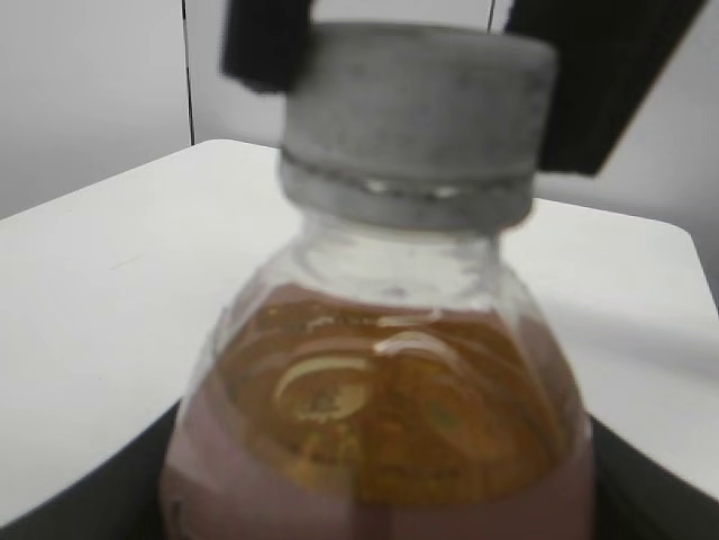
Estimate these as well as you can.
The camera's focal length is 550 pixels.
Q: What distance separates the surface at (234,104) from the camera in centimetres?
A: 65.1cm
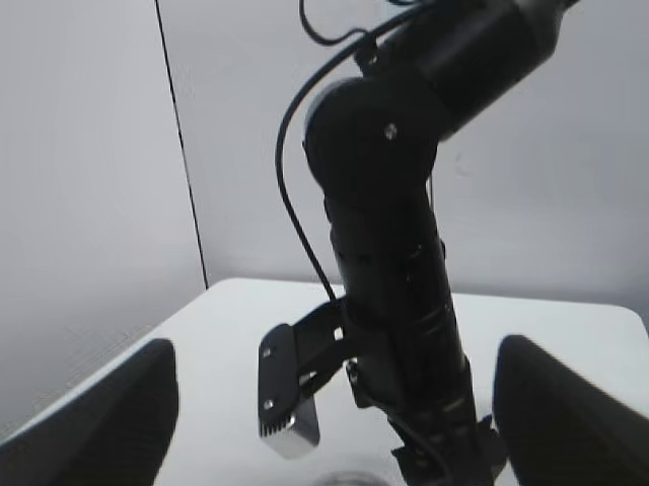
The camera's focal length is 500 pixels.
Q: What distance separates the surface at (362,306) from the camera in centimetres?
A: 24.9cm
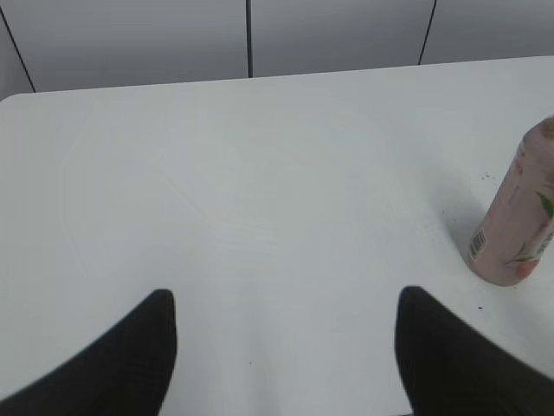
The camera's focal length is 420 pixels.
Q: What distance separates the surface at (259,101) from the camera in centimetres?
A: 52.5cm
